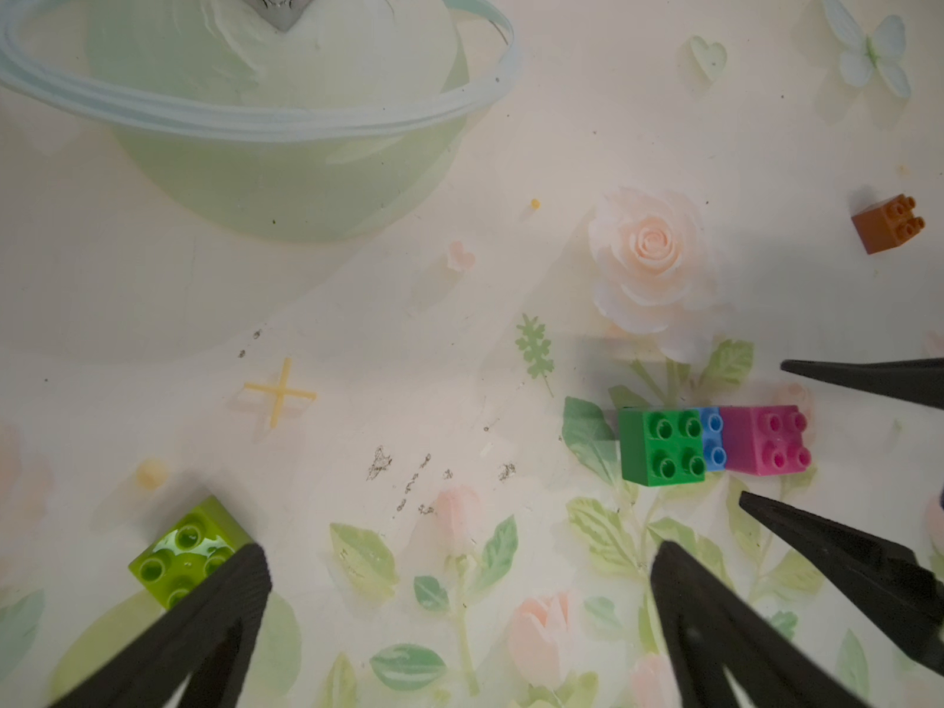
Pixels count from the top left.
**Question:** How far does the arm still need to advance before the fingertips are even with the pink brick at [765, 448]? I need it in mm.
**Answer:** 100

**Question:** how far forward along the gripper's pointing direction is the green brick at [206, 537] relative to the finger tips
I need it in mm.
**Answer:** 52

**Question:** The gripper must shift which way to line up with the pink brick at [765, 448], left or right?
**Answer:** right

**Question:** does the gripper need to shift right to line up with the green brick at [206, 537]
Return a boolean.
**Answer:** false

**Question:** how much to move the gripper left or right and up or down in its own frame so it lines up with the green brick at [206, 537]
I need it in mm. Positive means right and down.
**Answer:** (-108, 56)

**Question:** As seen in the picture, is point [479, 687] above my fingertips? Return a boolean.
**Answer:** false

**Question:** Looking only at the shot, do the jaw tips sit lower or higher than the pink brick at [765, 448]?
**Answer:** lower

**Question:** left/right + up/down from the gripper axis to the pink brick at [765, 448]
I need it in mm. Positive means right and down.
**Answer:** (159, 53)

